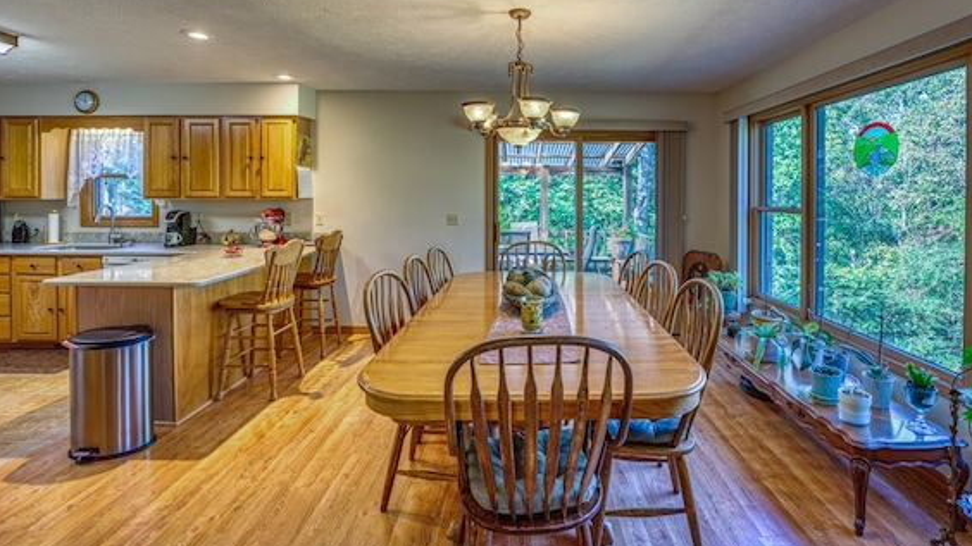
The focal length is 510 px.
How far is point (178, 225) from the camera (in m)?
4.602
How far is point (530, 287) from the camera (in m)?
2.513
